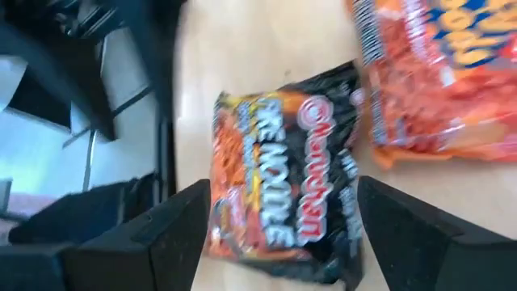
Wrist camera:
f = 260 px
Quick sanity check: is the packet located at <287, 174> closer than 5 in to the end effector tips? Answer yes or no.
yes
